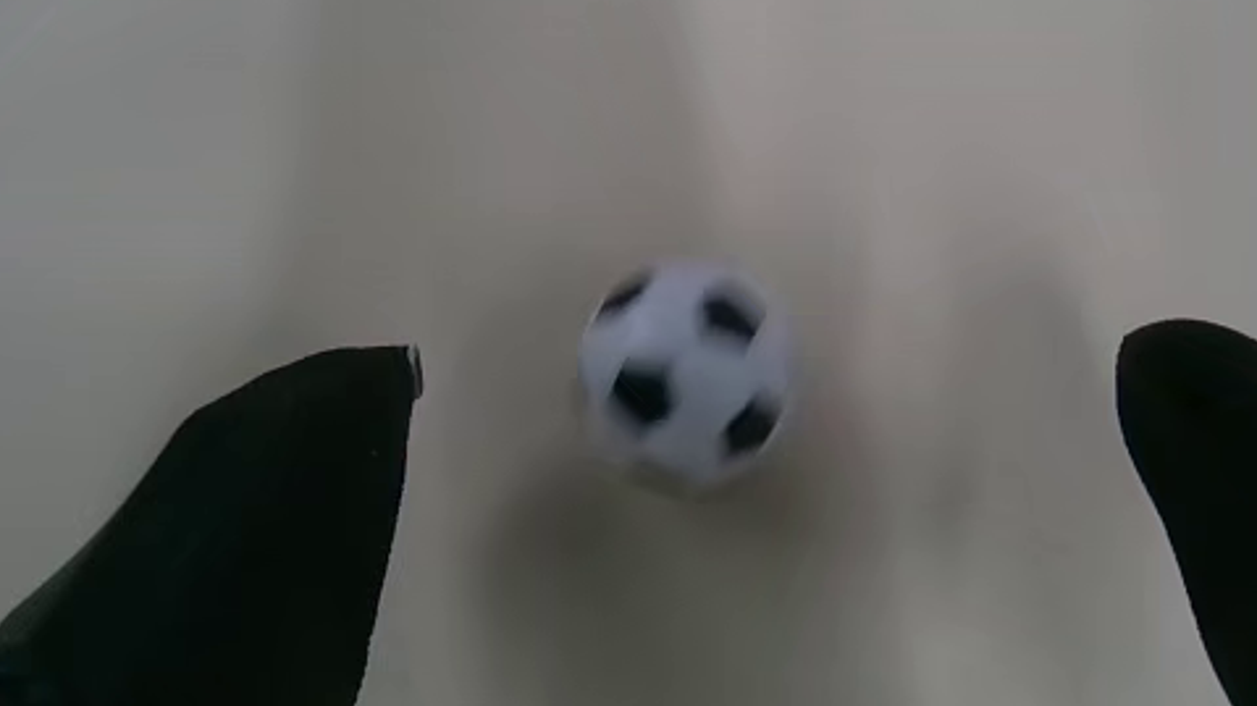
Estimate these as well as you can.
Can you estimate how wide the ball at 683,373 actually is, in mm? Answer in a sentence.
The real-world width of the ball at 683,373 is close to 24 mm.
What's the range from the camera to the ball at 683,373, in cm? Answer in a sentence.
Along the camera's viewing axis, the ball at 683,373 is 11.7 cm out.
